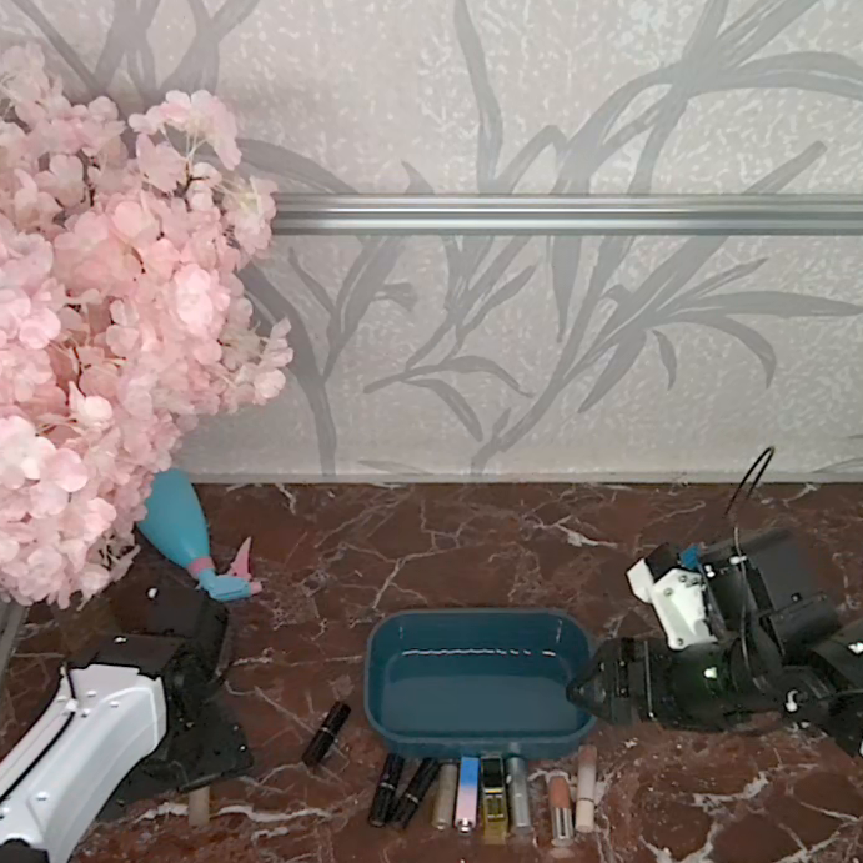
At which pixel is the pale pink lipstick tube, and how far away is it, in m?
(587, 758), 0.966 m
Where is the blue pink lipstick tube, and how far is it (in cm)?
(468, 773), 94.3 cm
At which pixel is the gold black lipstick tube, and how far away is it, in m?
(496, 766), 0.946 m
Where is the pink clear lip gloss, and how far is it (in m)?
(558, 784), 0.944 m
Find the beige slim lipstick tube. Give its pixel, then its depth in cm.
(446, 773), 94.9 cm
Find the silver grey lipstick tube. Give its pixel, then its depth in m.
(517, 776), 0.945 m
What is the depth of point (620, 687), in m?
0.694
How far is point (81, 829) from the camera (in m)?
0.533
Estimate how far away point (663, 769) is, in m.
0.969
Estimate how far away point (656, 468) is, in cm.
127.4
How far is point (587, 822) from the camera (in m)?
0.918
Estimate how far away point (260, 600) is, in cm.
111.3
